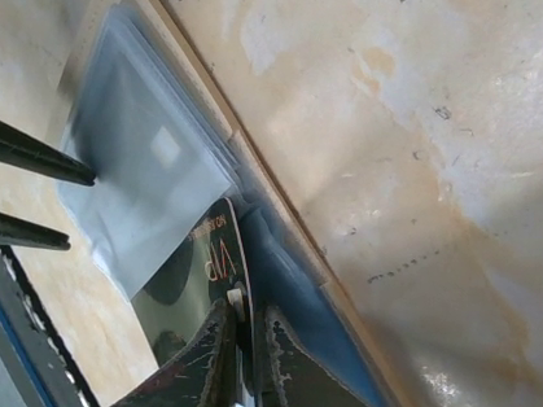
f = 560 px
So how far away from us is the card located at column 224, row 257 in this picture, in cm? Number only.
14.5

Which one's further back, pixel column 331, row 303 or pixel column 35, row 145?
pixel column 35, row 145

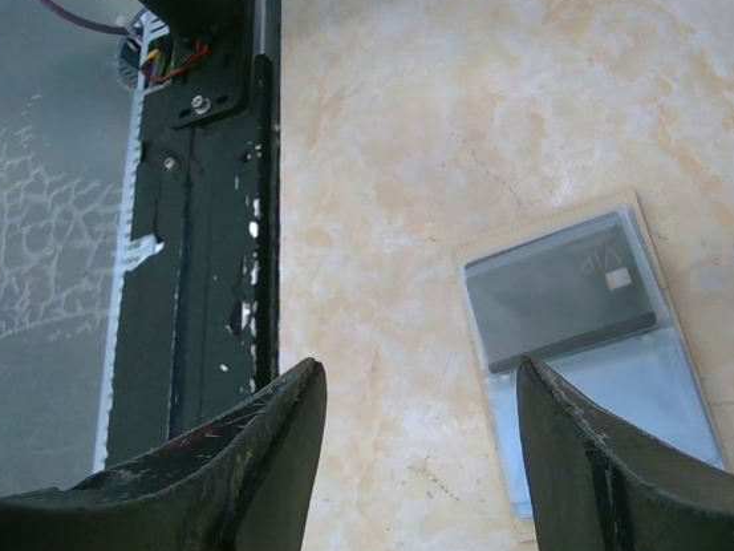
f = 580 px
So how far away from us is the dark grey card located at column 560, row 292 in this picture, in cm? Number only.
28.0

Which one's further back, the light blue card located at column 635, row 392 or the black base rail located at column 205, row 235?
black base rail

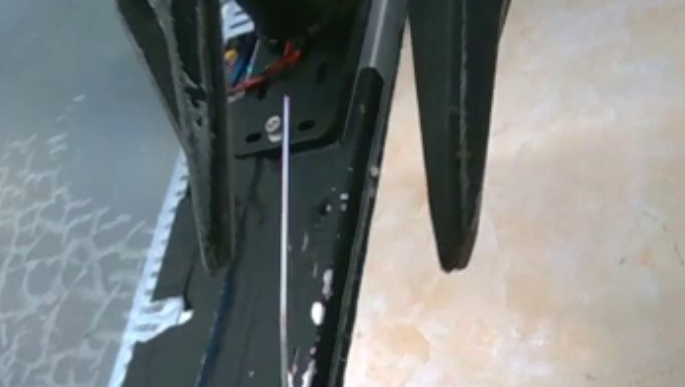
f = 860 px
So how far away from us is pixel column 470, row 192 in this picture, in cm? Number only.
14.9

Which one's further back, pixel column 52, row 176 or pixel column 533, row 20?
pixel column 52, row 176

